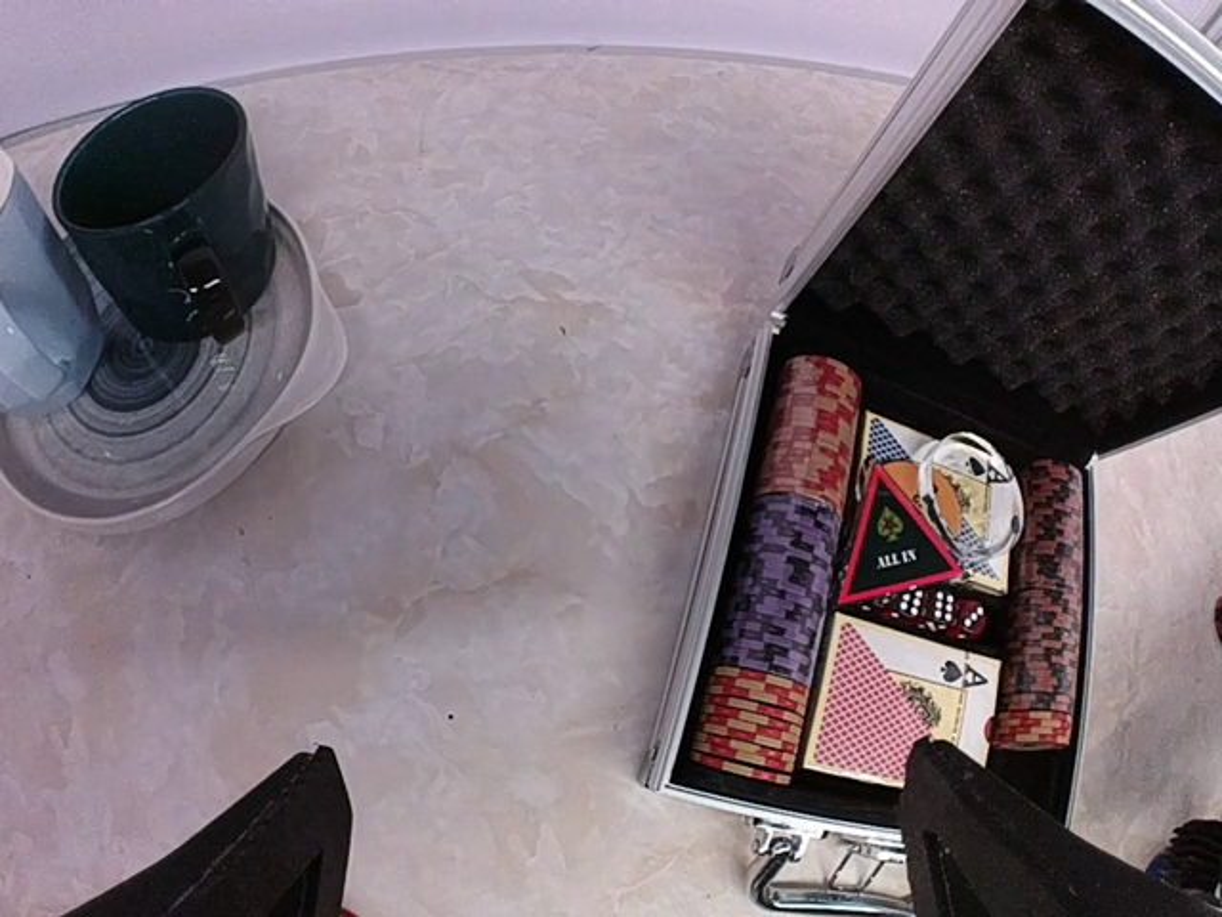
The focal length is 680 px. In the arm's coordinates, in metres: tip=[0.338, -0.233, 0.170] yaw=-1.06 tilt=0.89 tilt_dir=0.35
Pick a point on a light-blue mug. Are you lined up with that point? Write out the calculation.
Light-blue mug: at (41, 276)
Going straight down, the gripper lands at: (540, 763)
Error right in the picture ≈ -0.208 m
Error up in the picture ≈ 0.152 m
Picture right, in the arm's axes = (cos(yaw), sin(yaw)) = (cos(-1.06), sin(-1.06)) = (0.489, -0.872)
Picture up, in the arm's axes = (-sin(yaw), cos(yaw)) = (0.872, 0.489)
Move = error right × picture right + error up × picture up = -0.208 × (0.489, -0.872) + 0.152 × (0.872, 0.489) = (0.031, 0.256) m
New position = tip + move = (0.338, -0.233) + (0.031, 0.256) = (0.369, 0.023) m
Distance to move = √(0.031² + 0.256²) = 0.258 m
Lined up (within 0.02 m)? 0.258 ≥ 0.02, so no
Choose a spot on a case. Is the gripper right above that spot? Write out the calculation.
Case: at (1012, 272)
Going straight down, the gripper lands at: (540, 763)
Error right in the picture ≈ 0.170 m
Error up in the picture ≈ 0.165 m
Picture right, in the arm's axes = (cos(yaw), sin(yaw)) = (cos(-1.06), sin(-1.06)) = (0.489, -0.872)
Picture up, in the arm's axes = (-sin(yaw), cos(yaw)) = (0.872, 0.489)
Move = error right × picture right + error up × picture up = 0.170 × (0.489, -0.872) + 0.165 × (0.872, 0.489) = (0.227, -0.068) m
New position = tip + move = (0.338, -0.233) + (0.227, -0.068) = (0.565, -0.301) m
Distance to move = √(0.227² + (-0.068)²) = 0.237 m
Lined up (within 0.02 m)? 0.237 ≥ 0.02, so no
